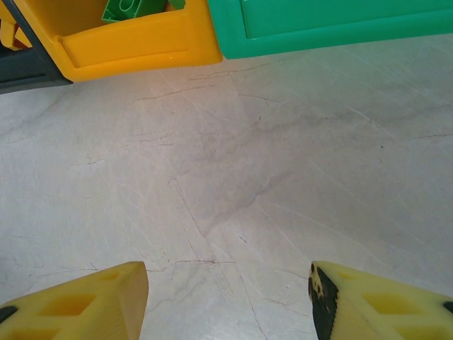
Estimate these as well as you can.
Question: Left or right: where is the yellow bin at 88,49 relative to the jaws?
Answer: left

Question: Given the gripper's current pointing direction, how far ahead of the fingertips is the yellow bin at 88,49?
Answer: 125 mm

